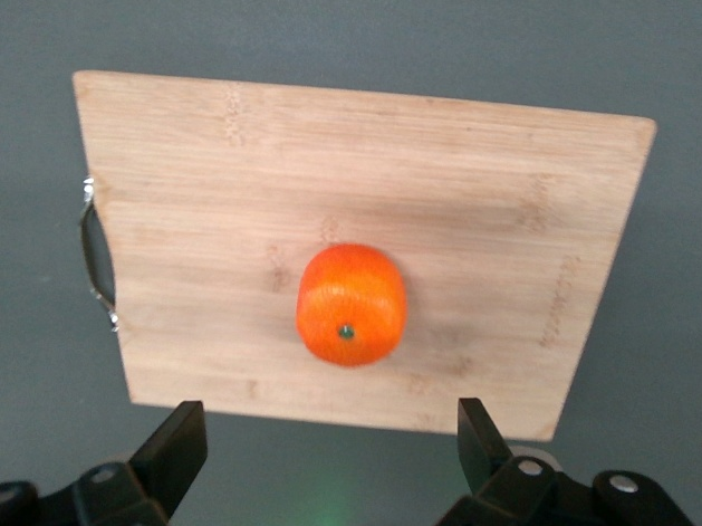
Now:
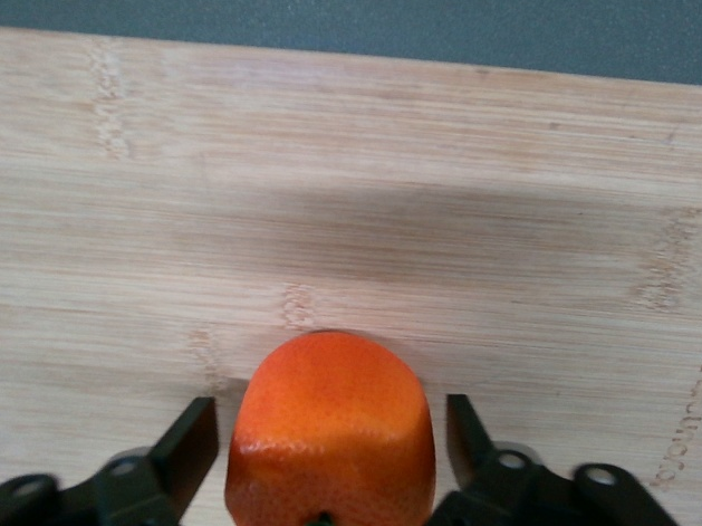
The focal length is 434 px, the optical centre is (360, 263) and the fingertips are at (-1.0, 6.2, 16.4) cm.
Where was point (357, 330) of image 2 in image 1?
[364, 243]
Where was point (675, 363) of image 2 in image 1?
[546, 264]
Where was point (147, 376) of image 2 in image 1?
[240, 274]
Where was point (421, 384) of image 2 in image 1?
[401, 276]
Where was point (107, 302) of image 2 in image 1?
[221, 228]
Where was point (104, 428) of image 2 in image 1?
[212, 308]
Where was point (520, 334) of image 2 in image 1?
[457, 246]
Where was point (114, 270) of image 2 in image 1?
[226, 209]
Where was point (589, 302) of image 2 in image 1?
[495, 227]
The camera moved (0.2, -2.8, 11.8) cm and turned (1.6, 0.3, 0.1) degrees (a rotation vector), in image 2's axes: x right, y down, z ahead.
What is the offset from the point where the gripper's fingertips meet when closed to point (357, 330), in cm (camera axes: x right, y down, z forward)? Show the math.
Same point in image 1: (364, 243)
Lens distortion: small
With the camera's turn undone = (364, 243) rotated by (-1.6, -0.3, -0.1) degrees = (362, 255)
Disparity in y = 255 - 330 = -75 px
Pixels from centre = 255 - 263 = -8 px
Depth = (focal length * move down - pixels from centre * move ahead) / disparity = (434 * (-2.8) - (-8) * 11.8) / (-75) = (-1215.2 - (-94.4)) / (-75) = -1120.8 / (-75) = 14.9 cm
Right of the camera = (x - centre x) * depth / focal length = (357 - 360) * 14.9 / 434 = -0.1 cm
Down from the camera = (y - centre y) * depth / focal length = (330 - 263) * 14.9 / 434 = 2.3 cm
From the fingertips = (right, down, depth) - fingertips = (-0.1, 2.3, 14.9) - (-1.0, 6.2, 16.4) = (0.9, -3.9, -1.5) cm
If I closed now, would that point be between the fingertips? no
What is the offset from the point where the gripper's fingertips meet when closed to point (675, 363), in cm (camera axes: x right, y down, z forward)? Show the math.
Same point in image 1: (546, 264)
Lens distortion: small
With the camera's turn undone = (546, 264) rotated by (-1.6, -0.3, -0.1) degrees = (543, 276)
Disparity in x = 543 - 675 = -132 px
Pixels from centre = 543 - 360 = 183 px
Depth = (focal length * move right - pixels from centre * move ahead) / disparity = (434 * 0.2 - 183 * 11.8) / (-132) = (86.8 - 2159.4) / (-132) = -2072.6 / (-132) = 15.7 cm
Right of the camera ≈ 11.6 cm
Down from the camera ≈ 3.6 cm
From the fingertips = (right, down, depth) - fingertips = (11.6, 3.6, 15.7) - (-1.0, 6.2, 16.4) = (12.6, -2.6, -0.7) cm
If I closed now, would that point be between the fingertips? no
